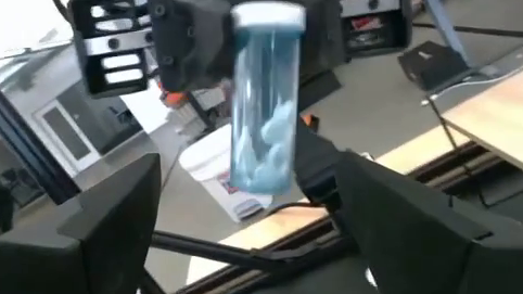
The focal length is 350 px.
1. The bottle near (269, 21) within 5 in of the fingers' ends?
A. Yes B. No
A
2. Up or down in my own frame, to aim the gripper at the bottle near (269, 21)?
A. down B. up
B
